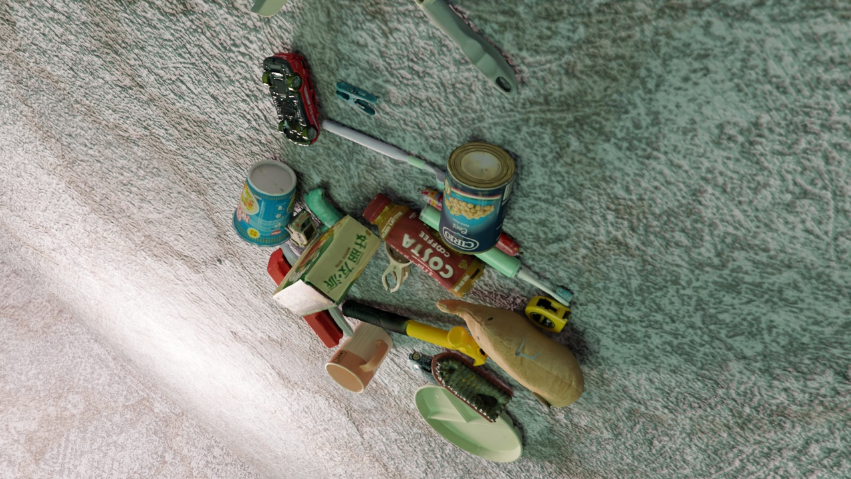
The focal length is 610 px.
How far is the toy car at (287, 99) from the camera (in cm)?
75.6
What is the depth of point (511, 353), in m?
0.79
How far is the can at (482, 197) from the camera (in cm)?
69.1
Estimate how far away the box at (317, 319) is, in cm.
107.8
